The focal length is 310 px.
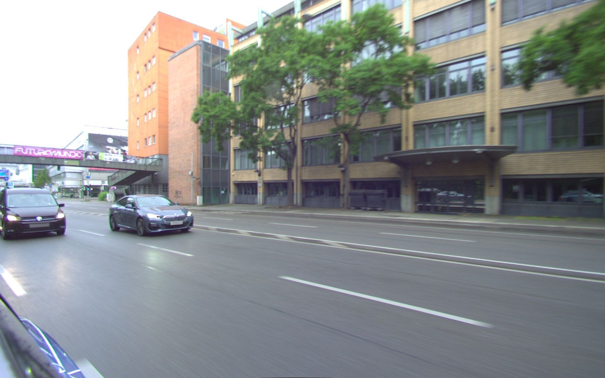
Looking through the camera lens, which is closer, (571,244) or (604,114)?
(571,244)

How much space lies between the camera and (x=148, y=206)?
41.6ft

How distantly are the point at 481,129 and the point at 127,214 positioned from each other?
22410 millimetres

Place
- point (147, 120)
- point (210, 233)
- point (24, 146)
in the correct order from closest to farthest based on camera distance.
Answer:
1. point (210, 233)
2. point (24, 146)
3. point (147, 120)

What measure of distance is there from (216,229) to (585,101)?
2160 cm

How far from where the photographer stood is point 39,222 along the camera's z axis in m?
11.7

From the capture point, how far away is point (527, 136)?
20301 mm

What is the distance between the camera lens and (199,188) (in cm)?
3779

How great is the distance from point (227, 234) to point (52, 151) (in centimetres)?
3316

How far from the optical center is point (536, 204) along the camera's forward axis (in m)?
19.8

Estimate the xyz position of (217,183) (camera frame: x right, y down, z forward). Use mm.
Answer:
(-10060, -511, 39485)

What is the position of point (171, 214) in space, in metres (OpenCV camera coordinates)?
(-4.95, 1.00, 12.36)

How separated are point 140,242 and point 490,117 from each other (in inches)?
865

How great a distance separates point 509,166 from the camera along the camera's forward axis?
20.4m

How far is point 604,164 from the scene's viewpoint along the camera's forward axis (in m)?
17.4

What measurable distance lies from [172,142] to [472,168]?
35.1 m

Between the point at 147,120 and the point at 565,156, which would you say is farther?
the point at 147,120

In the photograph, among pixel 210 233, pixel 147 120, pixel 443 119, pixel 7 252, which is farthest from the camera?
pixel 147 120

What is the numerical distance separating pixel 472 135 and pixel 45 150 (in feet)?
133

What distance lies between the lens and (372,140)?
90.8ft

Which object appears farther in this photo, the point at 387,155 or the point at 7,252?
the point at 387,155

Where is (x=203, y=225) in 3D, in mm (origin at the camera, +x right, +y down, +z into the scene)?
(-4400, 1693, 14674)

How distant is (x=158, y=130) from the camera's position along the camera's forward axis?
46.8m
